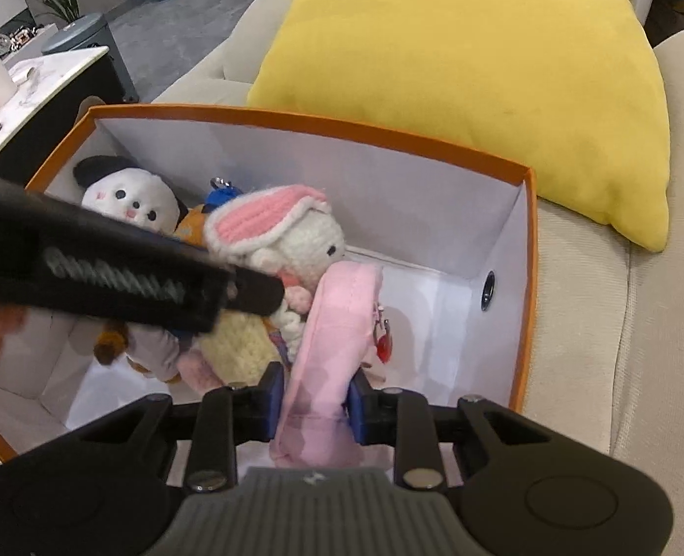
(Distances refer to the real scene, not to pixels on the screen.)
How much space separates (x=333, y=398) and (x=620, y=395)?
0.268m

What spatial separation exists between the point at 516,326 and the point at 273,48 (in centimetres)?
33.7

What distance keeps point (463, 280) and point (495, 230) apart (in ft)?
0.196

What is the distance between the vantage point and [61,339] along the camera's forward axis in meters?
0.225

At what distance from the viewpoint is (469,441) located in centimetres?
7.4

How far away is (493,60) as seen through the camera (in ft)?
0.810

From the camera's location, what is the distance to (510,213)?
182 mm

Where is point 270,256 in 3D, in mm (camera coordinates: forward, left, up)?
(172, 34, 10)

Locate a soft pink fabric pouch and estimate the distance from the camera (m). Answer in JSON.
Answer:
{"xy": [336, 327], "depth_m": 0.133}

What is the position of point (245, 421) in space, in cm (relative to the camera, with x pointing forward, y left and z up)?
(8.6, 2.4, -3.6)

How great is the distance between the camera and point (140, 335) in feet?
0.598

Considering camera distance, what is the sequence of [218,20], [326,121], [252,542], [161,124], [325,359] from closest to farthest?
[252,542] < [325,359] < [326,121] < [161,124] < [218,20]

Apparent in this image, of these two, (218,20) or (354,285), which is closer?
(354,285)

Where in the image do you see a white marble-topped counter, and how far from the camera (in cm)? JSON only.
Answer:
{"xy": [51, 69], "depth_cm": 57.5}

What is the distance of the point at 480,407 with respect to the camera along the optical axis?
0.270ft

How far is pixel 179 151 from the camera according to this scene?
0.219m

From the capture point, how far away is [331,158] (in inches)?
7.62

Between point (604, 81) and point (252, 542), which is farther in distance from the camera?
point (604, 81)

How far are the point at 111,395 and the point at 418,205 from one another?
0.238 m
